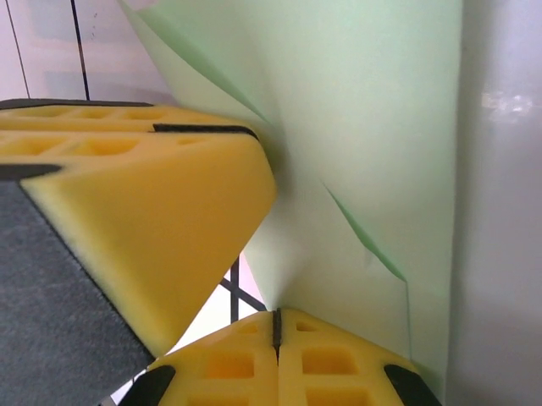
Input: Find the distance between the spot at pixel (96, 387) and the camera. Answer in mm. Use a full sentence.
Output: The depth of the spot at pixel (96, 387) is 56 millimetres.
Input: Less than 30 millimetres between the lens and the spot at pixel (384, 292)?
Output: no
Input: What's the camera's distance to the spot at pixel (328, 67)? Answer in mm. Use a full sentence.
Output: From the viewpoint of this photo, the spot at pixel (328, 67) is 65 millimetres away.
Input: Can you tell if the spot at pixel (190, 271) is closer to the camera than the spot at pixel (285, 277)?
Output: yes
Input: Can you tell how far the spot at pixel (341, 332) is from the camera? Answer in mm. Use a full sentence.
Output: Seen from the camera, the spot at pixel (341, 332) lies at a depth of 76 millimetres.
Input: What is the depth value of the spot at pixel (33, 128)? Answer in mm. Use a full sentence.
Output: The spot at pixel (33, 128) lies at roughly 68 millimetres from the camera.
